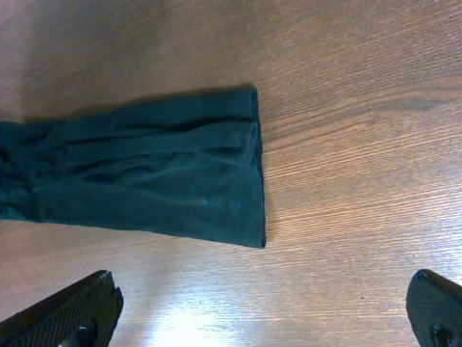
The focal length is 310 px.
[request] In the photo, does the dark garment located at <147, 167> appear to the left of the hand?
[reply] Yes.
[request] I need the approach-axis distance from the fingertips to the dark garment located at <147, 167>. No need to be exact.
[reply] Looks like 26 centimetres.
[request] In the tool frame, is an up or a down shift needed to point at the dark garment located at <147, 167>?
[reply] The gripper should go down.
